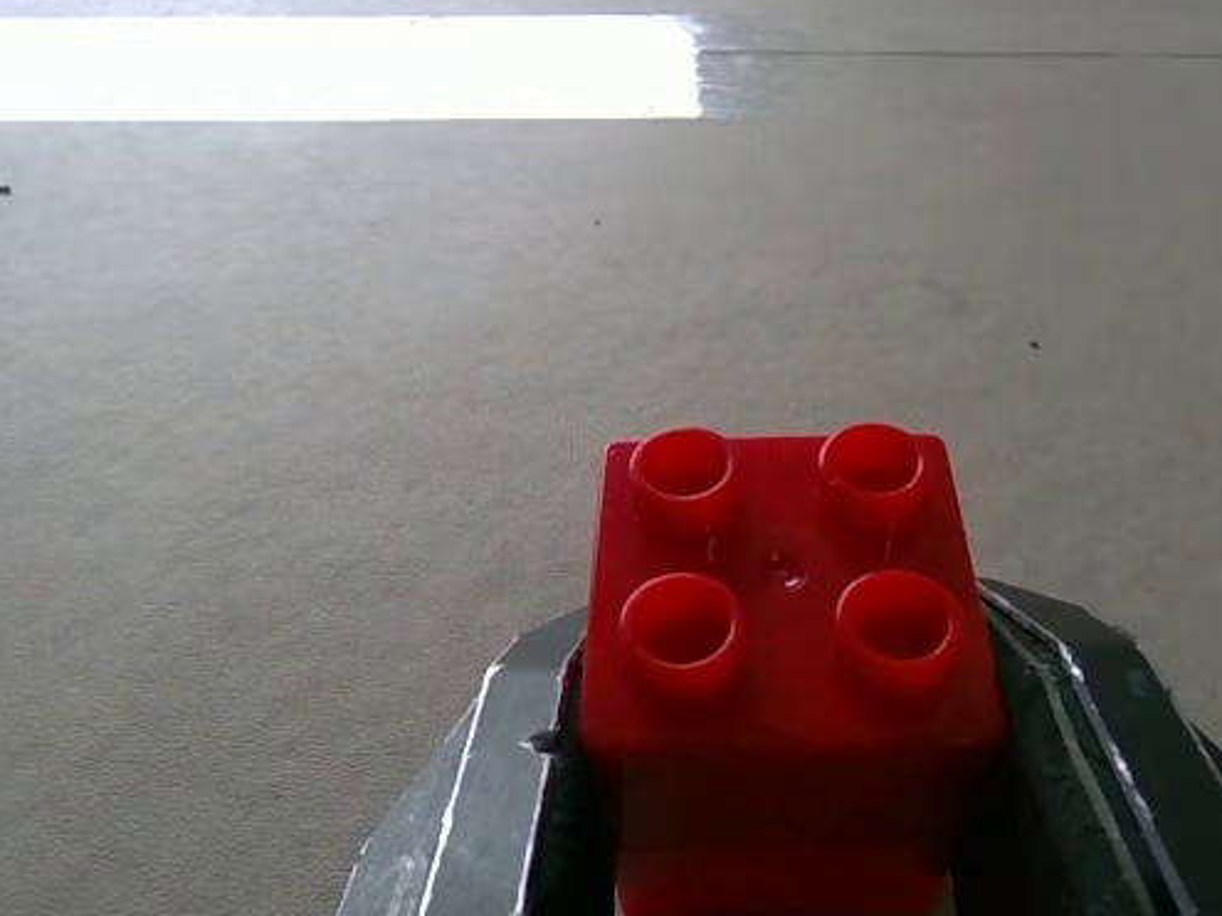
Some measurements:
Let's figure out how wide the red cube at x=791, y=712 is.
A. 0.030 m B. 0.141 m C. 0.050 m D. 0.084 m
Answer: A
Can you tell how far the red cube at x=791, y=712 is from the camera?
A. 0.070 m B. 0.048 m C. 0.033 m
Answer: A
